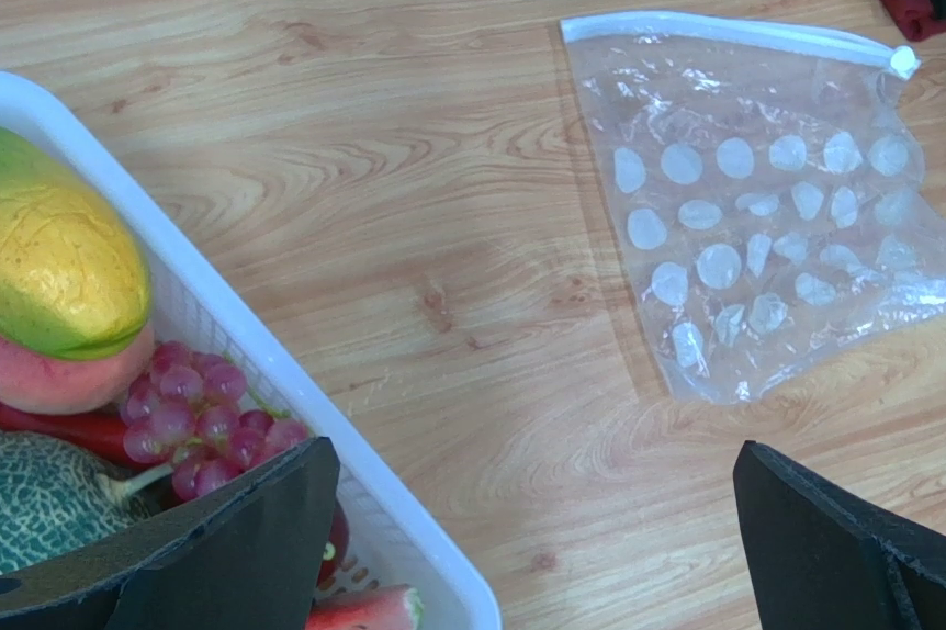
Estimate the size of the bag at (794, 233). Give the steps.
Real size ~ 24.8 cm
Opposite edges: (719, 19), (836, 351)
Size in pixels = sqrt((836 - 719)**2 + (351 - 19)**2) = 352 px
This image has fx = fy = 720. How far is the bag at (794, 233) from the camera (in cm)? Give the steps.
Depth = focal length * real size / size in pixels = 720 * 24.8 / 352 = 50.7 cm
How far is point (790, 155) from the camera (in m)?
0.506
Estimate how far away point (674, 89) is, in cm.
48.5
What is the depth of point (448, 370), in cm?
43.7
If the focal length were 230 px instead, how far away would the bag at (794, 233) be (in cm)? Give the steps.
Depth = focal length * real size / size in pixels = 230 * 24.8 / 352 = 16.2 cm
